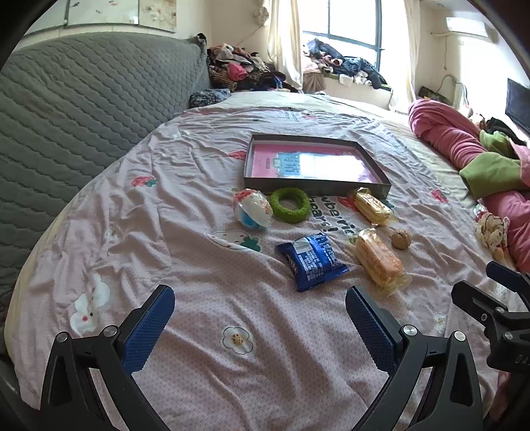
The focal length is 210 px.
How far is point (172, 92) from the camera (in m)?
0.889
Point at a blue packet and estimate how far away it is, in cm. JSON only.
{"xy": [309, 260], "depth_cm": 23.8}
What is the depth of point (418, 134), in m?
0.742
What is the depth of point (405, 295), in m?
0.207
